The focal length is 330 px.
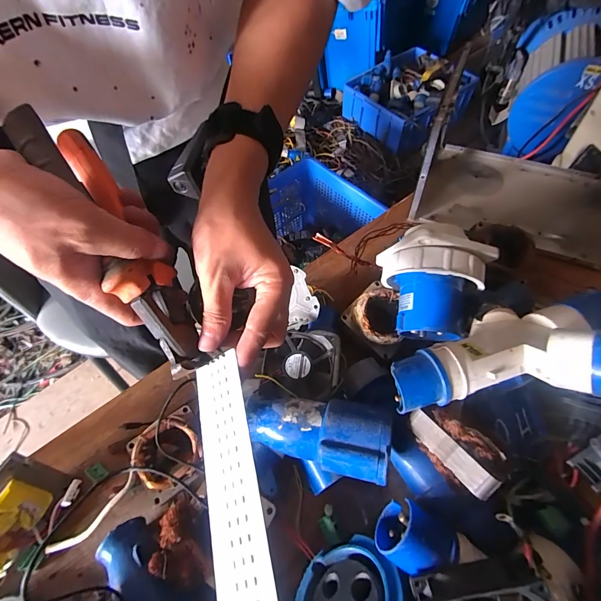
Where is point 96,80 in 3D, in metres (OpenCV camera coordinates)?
(-0.152, -0.165, 0.246)

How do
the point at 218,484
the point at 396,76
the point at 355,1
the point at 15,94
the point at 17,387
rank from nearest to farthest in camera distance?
the point at 218,484 → the point at 15,94 → the point at 355,1 → the point at 17,387 → the point at 396,76

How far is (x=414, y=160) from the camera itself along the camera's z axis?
5.282 feet

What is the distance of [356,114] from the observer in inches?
65.53

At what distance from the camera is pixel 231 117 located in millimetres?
248

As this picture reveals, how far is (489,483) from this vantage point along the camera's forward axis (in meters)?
0.248

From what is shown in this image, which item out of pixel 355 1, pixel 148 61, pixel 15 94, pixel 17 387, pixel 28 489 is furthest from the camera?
pixel 17 387

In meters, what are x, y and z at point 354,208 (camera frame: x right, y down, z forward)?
(0.187, -0.318, 1.135)

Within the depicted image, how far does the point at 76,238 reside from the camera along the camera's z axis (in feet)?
0.595

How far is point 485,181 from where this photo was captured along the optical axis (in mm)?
593

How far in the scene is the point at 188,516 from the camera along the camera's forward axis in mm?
321

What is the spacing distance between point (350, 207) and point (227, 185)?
38.31 inches

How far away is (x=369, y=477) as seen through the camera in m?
0.288

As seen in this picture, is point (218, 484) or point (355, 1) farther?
point (355, 1)

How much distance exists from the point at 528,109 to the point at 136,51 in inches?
61.94

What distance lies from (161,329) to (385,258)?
26.7cm

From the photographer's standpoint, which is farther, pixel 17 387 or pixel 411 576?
pixel 17 387

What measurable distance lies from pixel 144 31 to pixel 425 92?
1.701 m

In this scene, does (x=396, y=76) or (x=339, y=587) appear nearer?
(x=339, y=587)

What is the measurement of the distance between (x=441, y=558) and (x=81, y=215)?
12.70 inches

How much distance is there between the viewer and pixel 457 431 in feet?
0.886

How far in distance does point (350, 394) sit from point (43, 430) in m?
1.201

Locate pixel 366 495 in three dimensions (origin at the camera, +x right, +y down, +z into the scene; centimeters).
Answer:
(7.2, 21.3, 36.0)
